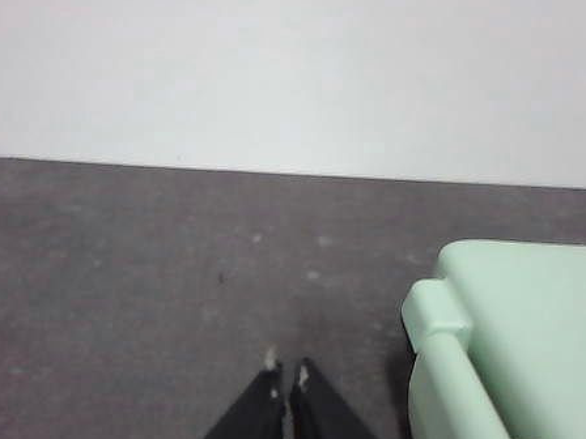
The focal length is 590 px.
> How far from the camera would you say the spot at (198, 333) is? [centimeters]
40.3 centimeters
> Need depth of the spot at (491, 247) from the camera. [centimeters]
35.4 centimeters
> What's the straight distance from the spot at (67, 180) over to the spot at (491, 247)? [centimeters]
47.5 centimeters
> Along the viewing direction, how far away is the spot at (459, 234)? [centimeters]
59.7 centimeters
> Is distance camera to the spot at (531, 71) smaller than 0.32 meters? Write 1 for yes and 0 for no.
0
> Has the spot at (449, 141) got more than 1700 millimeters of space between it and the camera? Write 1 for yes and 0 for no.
0
